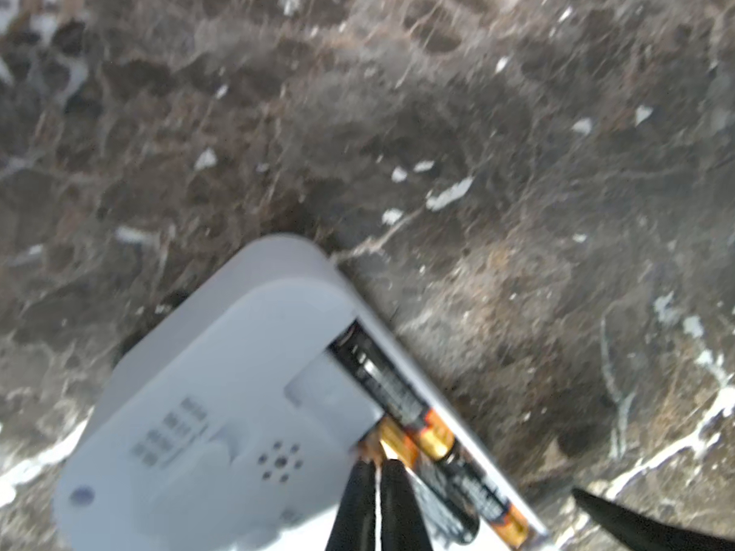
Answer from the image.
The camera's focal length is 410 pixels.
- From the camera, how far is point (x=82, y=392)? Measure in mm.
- Estimated at 125 millimeters.
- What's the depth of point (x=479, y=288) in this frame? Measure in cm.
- 15.4 centimeters or so.
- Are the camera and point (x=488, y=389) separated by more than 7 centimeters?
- yes
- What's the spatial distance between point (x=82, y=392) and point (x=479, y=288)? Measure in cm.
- Somewhere around 13.3 centimeters.
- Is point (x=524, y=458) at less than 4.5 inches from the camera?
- no
